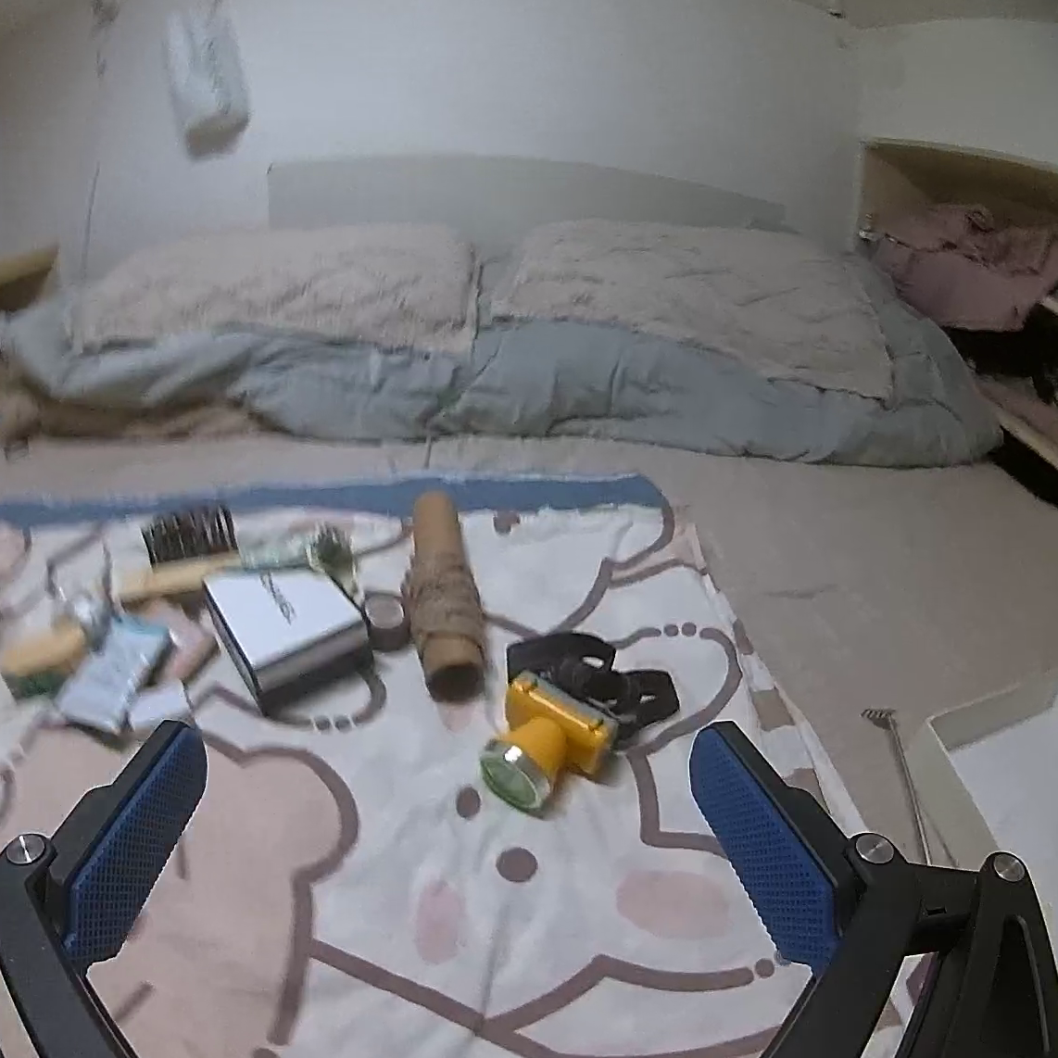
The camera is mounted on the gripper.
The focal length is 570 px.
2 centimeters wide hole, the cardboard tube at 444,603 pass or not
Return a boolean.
False

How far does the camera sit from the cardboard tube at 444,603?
41.1 centimeters, roughly.

